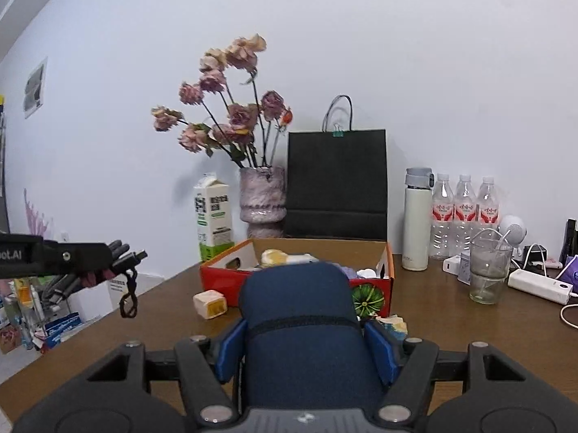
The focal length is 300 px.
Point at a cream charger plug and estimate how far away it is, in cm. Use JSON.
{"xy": [210, 304], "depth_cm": 47.2}
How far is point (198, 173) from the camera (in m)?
0.947
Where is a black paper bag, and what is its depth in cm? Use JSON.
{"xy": [337, 184], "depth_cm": 72.0}
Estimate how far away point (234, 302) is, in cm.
51.8
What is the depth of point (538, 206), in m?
0.668
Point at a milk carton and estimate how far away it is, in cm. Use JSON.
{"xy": [212, 220], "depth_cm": 73.4}
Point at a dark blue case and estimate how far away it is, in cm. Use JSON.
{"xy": [302, 326], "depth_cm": 12.0}
